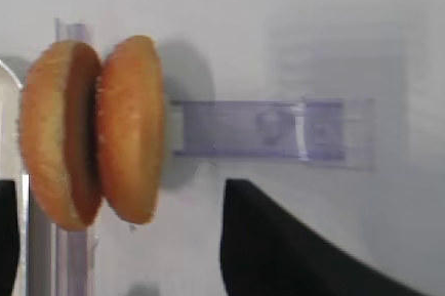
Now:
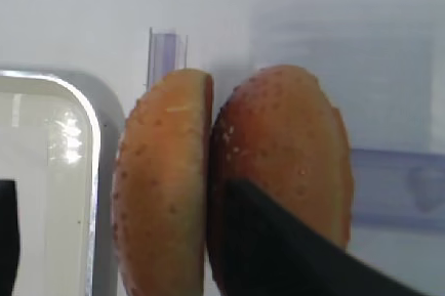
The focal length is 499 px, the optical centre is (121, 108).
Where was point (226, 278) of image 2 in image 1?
on the gripper
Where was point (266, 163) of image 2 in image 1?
[112, 95]
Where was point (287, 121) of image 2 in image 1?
[126, 67]
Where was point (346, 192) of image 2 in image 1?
[159, 108]
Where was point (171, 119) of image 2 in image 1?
[48, 67]
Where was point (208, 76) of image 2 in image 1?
[82, 43]
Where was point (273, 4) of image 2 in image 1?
out of view
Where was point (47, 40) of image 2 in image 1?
out of view
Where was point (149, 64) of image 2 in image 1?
hidden
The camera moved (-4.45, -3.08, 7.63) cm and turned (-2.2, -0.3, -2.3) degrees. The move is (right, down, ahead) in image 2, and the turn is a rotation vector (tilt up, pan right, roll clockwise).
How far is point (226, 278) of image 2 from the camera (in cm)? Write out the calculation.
In image 1: it moves with the camera, so can't triangulate
Depth by eye ≈ 10.9 cm
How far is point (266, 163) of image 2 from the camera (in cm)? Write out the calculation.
In image 1: (112, 95)
Lens distortion: small
Without the rotation = (112, 95) rotated by (2.2, 0.3, 2.3) degrees = (116, 76)
Disparity in x = 116 - 266 = -150 px
Pixels from centre = 116 - 121 = -5 px
Depth = (focal length × move right - pixels from centre × move ahead) / disparity = (499 × (-4.45) - (-5) × 7.63) / (-150) = (-2220.55 - (-38.15)) / (-150) = -2182.4 / (-150) = 14.5 cm
